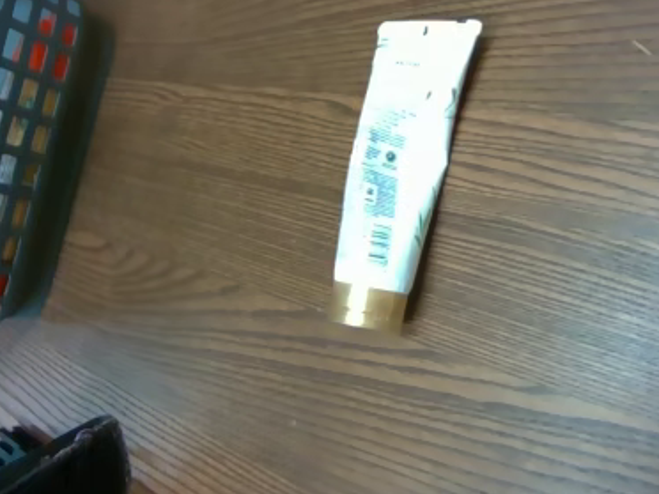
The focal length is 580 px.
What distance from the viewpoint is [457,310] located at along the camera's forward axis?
36.4 centimetres

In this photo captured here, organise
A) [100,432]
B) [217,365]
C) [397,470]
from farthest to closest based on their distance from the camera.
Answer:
[217,365] > [397,470] > [100,432]

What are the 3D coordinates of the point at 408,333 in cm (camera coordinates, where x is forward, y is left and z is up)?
(38.2, -5.4, -5.8)

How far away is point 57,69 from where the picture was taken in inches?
23.01

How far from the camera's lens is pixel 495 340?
0.346m

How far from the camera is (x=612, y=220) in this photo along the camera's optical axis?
1.038 feet

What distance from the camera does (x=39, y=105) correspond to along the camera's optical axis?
0.577 metres

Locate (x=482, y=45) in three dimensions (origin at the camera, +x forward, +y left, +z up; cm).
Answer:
(38.4, -10.6, 14.0)

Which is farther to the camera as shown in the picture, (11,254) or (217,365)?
(11,254)

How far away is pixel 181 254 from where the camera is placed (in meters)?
0.526

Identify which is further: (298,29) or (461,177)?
(298,29)

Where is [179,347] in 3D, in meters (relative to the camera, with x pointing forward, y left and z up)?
(0.508, 0.124, -0.085)

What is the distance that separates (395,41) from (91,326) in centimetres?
39.8

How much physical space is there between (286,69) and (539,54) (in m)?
0.217

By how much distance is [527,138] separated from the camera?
13.99 inches

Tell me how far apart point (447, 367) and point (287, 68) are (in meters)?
0.282

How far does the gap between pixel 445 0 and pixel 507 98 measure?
0.317 ft

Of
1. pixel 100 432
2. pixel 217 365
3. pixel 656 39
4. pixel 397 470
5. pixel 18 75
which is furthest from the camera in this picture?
pixel 18 75

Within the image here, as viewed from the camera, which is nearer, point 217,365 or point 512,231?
point 512,231

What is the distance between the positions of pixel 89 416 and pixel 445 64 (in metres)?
0.450

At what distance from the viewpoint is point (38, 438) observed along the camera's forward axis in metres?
0.602

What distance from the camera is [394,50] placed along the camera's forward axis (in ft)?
1.283

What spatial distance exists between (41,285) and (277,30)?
0.347 metres
